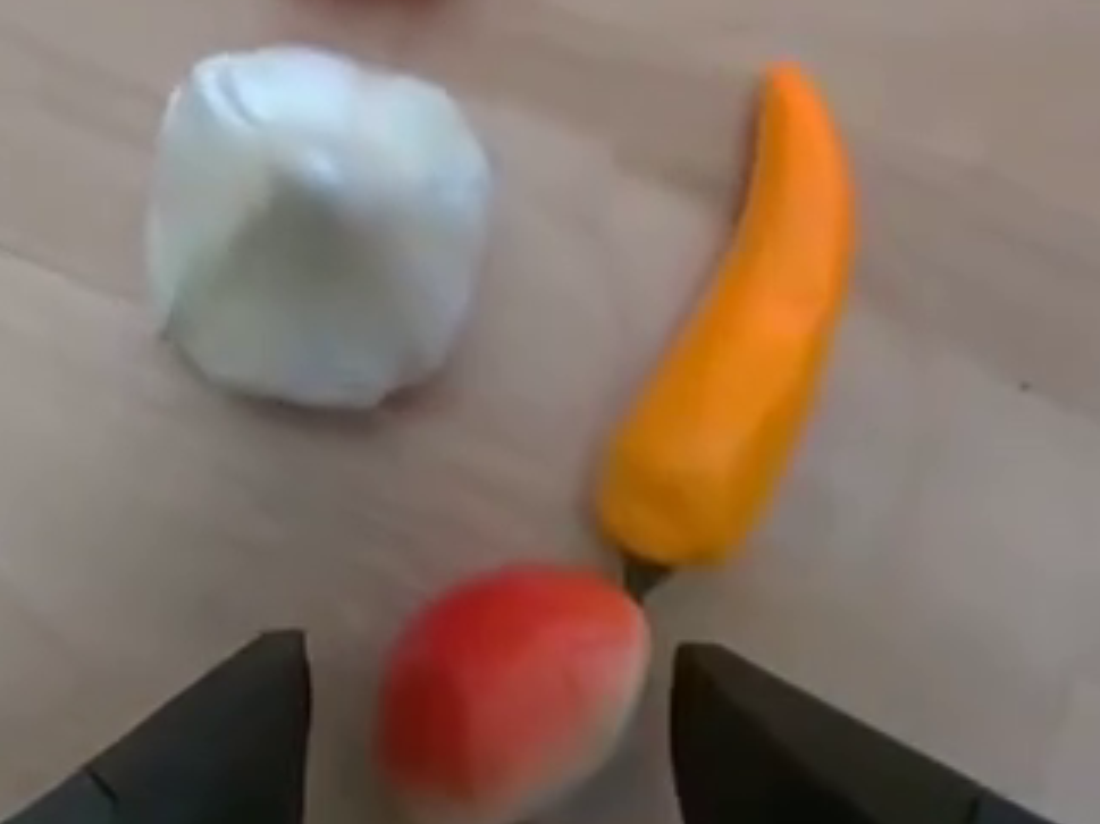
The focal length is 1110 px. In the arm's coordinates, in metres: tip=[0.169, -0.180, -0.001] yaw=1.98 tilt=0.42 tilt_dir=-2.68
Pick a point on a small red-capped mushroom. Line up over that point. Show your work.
Small red-capped mushroom: at (515, 669)
Spot straight below the gripper: (507, 674)
Error right in the picture ≈ -0.001 m
Error up in the picture ≈ 0.001 m
Picture right, in the arm's axes = (cos(yaw), sin(yaw)) = (cos(1.98), sin(1.98)) = (-0.398, 0.917)
Picture up, in the arm's axes = (-sin(yaw), cos(yaw)) = (-0.917, -0.398)
Move = error right × picture right + error up × picture up = -0.001 × (-0.398, 0.917) + 0.001 × (-0.917, -0.398) = (-0.001, -0.001) m
Goal = tip + move = (0.169, -0.180) + (-0.001, -0.001) = (0.168, -0.181) m
Length of the move = √((-0.001)² + (-0.001)²) = 0.001 m
Lined up already (within 0.02 m)? 0.001 < 0.02, so yes
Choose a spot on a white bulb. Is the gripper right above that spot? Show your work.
White bulb: at (318, 192)
Spot straight below the gripper: (507, 674)
Error right in the picture ≈ -0.018 m
Error up in the picture ≈ 0.044 m
Picture right, in the arm's axes = (cos(yaw), sin(yaw)) = (cos(1.98), sin(1.98)) = (-0.398, 0.917)
Picture up, in the arm's axes = (-sin(yaw), cos(yaw)) = (-0.917, -0.398)
Move = error right × picture right + error up × picture up = -0.018 × (-0.398, 0.917) + 0.044 × (-0.917, -0.398) = (-0.033, -0.034) m
Goal = tip + move = (0.169, -0.180) + (-0.033, -0.034) = (0.136, -0.214) m
Length of the move = √((-0.033)² + (-0.034)²) = 0.047 m
Lined up (within 0.02 m)? 0.047 ≥ 0.02, so no
